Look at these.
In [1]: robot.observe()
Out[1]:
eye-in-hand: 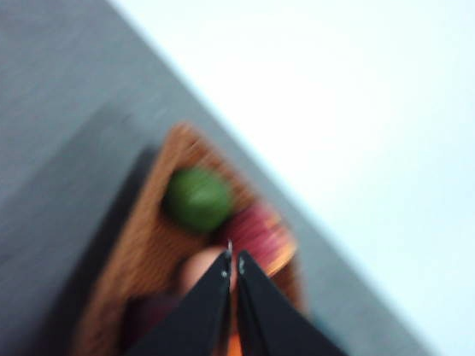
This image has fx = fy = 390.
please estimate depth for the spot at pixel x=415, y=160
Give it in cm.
78 cm
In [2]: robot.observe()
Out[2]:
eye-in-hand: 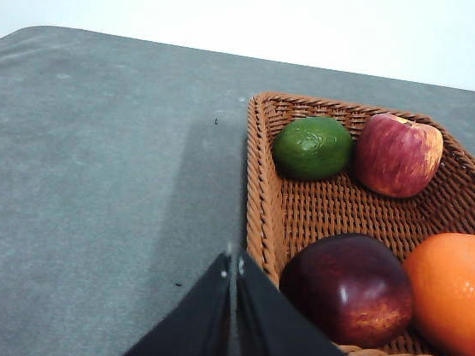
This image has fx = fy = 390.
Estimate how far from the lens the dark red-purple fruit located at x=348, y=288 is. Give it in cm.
19 cm
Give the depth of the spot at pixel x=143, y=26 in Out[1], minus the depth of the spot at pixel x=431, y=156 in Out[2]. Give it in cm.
36 cm
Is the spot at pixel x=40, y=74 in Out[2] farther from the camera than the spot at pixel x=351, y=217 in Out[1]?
no
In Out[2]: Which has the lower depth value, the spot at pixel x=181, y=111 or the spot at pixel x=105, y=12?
the spot at pixel x=181, y=111
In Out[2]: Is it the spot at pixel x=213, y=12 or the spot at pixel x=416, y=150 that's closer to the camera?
the spot at pixel x=416, y=150
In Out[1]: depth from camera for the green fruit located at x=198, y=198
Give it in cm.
35 cm
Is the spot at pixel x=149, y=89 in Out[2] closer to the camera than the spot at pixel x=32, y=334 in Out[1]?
no
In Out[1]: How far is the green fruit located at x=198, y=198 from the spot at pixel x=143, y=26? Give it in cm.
46 cm
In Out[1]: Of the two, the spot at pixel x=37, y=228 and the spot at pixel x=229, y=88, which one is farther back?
the spot at pixel x=229, y=88
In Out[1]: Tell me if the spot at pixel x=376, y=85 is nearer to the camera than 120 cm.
yes
